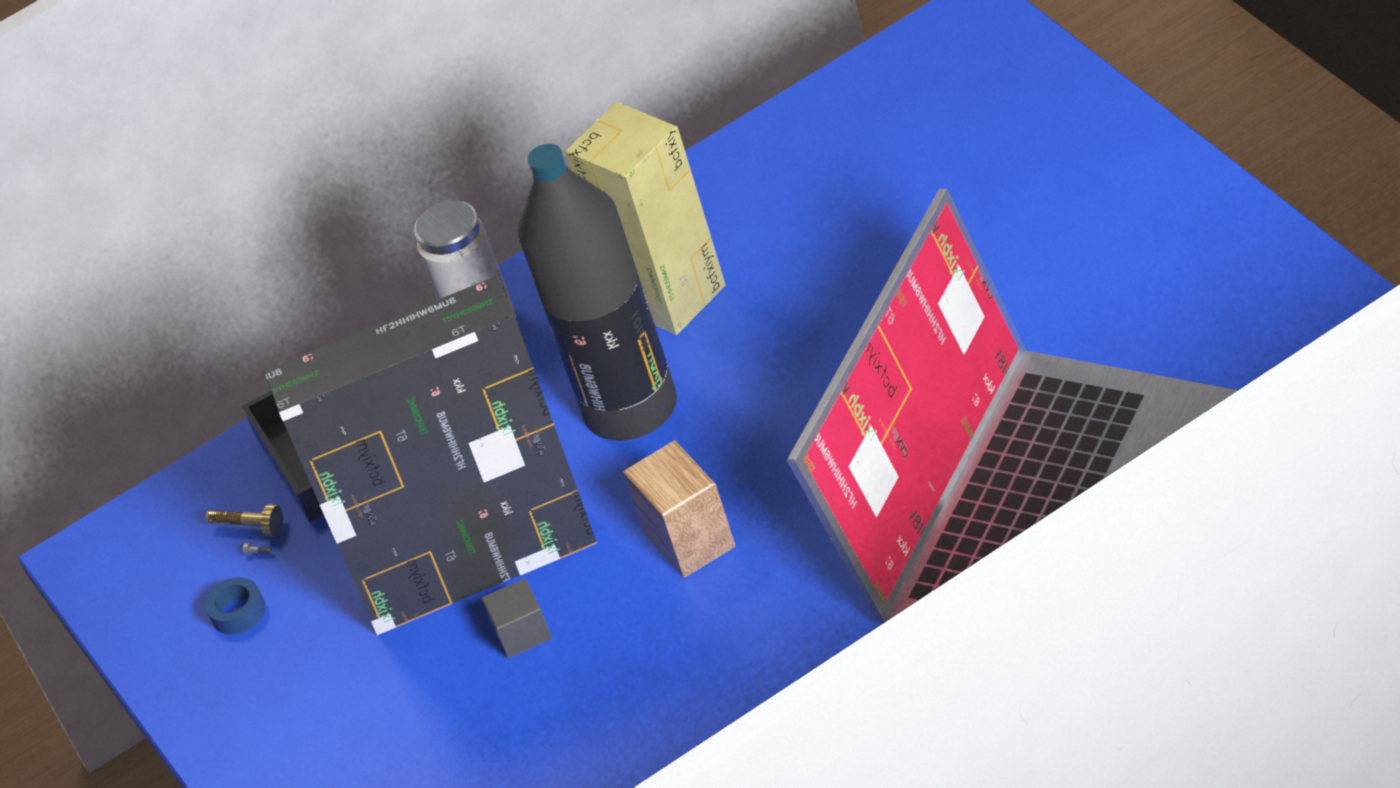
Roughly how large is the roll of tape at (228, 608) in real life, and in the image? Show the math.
Physical span ≈ 5.0 cm
Edge pixels: (210, 618), (260, 593)
Span in pixels = √((260 - 210)² + (618 - 593)²) = 56 px
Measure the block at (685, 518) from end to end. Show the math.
Physical span ≈ 10.5 cm
Edge pixels: (648, 456), (711, 560)
Span in pixels = √((711 - 648)² + (560 - 456)²) = 122 px
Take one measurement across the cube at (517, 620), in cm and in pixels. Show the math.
Physical span ≈ 5.6 cm
Edge pixels: (503, 588), (530, 648)
Span in pixels = √((530 - 503)² + (648 - 588)²) = 66 px
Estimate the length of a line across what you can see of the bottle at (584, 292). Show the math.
Physical span ≈ 8.6 cm
Edge pixels: (543, 306), (638, 275)
Span in pixels = √((638 - 543)² + (306 - 275)²) = 100 px
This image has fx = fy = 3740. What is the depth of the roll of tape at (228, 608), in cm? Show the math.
Depth = focal length × physical span / span in pixels = 3740 × 5.0 / 56 = 333.9 cm
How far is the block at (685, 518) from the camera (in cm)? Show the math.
Depth = focal length × physical span / span in pixels = 3740 × 10.5 / 122 = 321.9 cm
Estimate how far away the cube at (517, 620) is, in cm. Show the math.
Depth = focal length × physical span / span in pixels = 3740 × 5.6 / 66 = 317.3 cm
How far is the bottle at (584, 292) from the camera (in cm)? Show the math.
Depth = focal length × physical span / span in pixels = 3740 × 8.6 / 100 = 321.6 cm
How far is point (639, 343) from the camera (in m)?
3.274
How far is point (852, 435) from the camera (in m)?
3.069
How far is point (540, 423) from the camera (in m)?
3.148
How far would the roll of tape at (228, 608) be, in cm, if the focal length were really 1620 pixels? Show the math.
Depth = focal length × physical span / span in pixels = 1620 × 5.0 / 56 = 144.6 cm
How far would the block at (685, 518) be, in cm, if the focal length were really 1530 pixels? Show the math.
Depth = focal length × physical span / span in pixels = 1530 × 10.5 / 122 = 131.7 cm
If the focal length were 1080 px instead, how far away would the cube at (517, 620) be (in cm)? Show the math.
Depth = focal length × physical span / span in pixels = 1080 × 5.6 / 66 = 91.6 cm
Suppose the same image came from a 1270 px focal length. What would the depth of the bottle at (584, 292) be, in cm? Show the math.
Depth = focal length × physical span / span in pixels = 1270 × 8.6 / 100 = 109.2 cm
